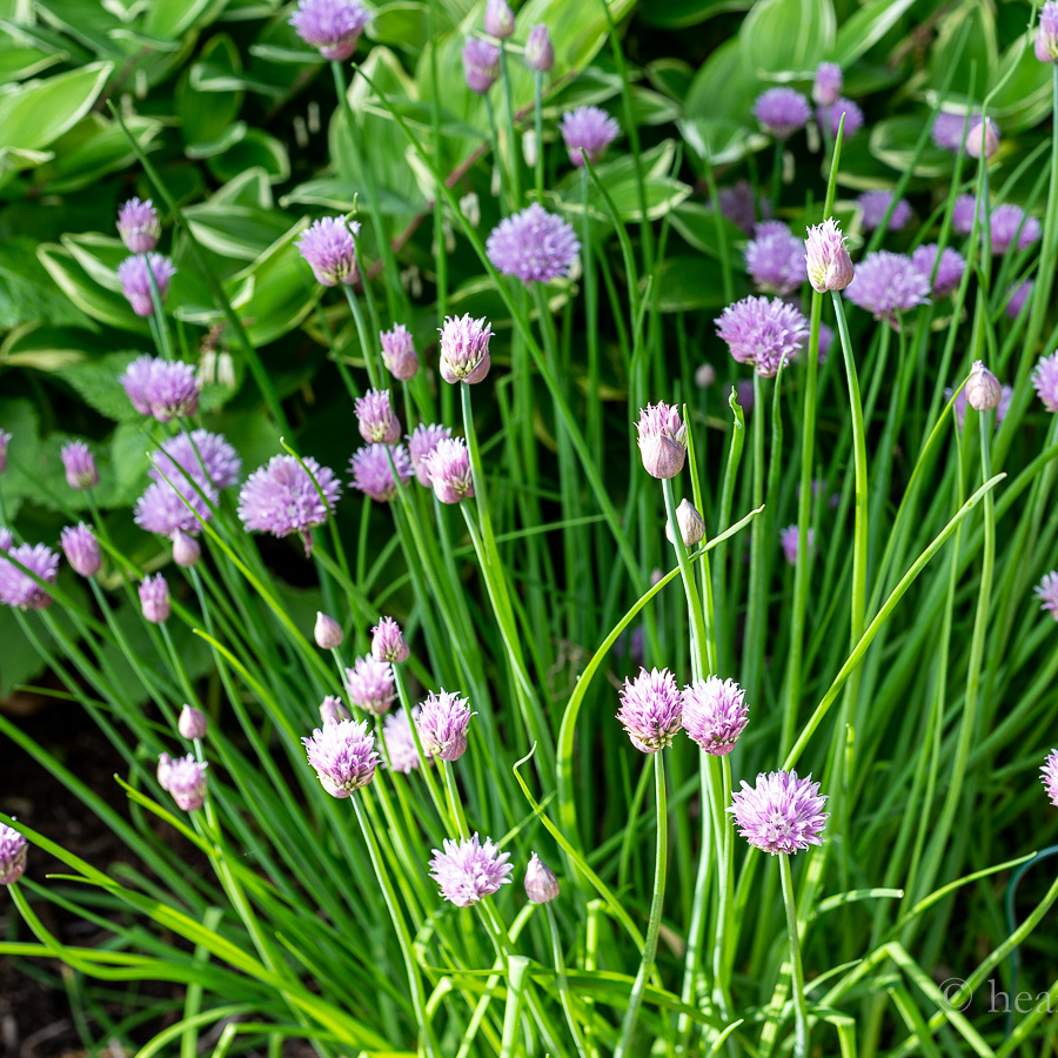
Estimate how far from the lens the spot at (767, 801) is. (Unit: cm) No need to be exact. 35 cm
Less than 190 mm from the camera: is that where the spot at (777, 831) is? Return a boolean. False
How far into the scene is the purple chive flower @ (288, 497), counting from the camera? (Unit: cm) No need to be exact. 45 cm
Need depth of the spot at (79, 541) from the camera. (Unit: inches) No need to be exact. 18 in
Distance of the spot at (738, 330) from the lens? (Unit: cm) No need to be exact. 43 cm
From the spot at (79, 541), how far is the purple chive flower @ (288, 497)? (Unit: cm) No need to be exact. 7 cm
